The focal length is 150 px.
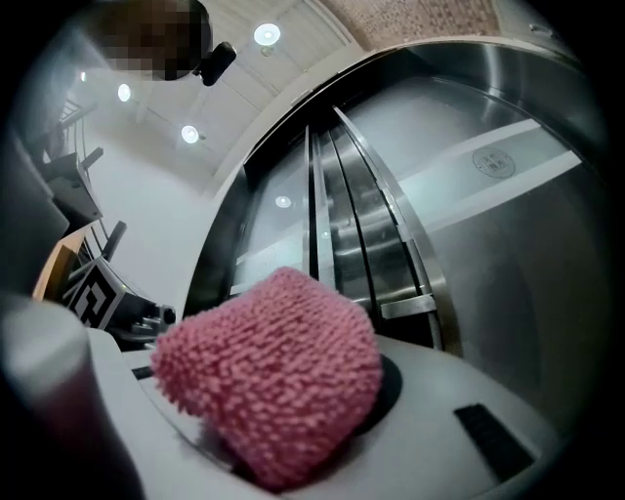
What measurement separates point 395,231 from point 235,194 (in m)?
1.282

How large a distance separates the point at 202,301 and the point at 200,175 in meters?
5.027

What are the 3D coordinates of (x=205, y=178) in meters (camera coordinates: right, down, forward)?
(-3.464, -2.335, 3.914)

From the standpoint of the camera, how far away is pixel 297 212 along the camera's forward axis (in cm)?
65.4

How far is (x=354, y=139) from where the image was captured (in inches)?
23.41

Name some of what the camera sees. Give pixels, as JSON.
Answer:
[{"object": "pink cloth", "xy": [274, 376]}]

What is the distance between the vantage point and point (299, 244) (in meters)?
0.554

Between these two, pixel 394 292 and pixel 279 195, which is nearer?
pixel 394 292

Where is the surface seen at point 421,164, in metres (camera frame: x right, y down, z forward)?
(0.330, -0.257, 0.346)

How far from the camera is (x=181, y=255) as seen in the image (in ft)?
9.523

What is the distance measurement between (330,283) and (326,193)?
349mm

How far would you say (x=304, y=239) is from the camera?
15.40 inches

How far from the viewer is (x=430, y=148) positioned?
0.339 m

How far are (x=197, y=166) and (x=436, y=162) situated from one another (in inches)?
230.92

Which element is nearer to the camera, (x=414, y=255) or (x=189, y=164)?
(x=414, y=255)

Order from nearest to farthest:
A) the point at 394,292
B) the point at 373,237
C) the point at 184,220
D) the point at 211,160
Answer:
the point at 394,292
the point at 373,237
the point at 184,220
the point at 211,160

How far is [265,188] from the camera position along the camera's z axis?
43.76 inches

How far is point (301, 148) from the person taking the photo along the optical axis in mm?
1007
